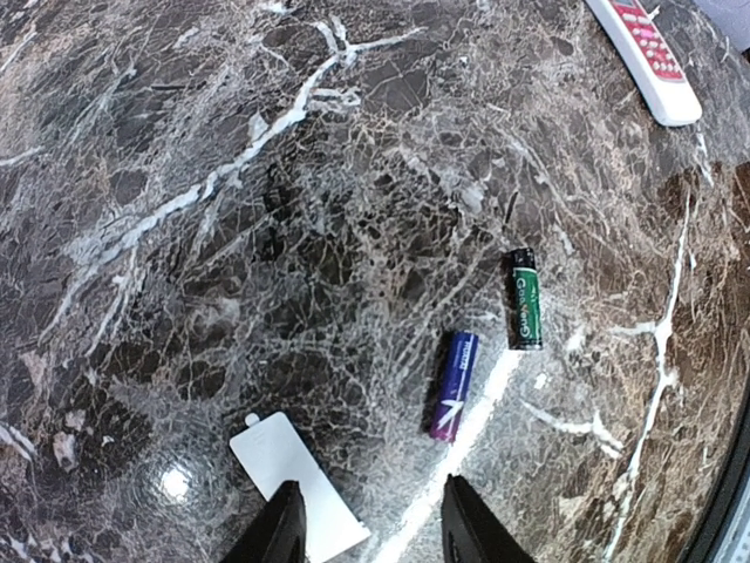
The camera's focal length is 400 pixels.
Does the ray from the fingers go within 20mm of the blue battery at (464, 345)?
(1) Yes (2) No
2
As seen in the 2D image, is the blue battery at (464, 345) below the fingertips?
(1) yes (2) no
2
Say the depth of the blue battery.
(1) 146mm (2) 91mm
1
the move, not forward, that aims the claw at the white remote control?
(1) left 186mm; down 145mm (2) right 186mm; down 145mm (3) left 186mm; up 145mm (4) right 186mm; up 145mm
4
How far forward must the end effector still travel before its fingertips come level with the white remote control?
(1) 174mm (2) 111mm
1
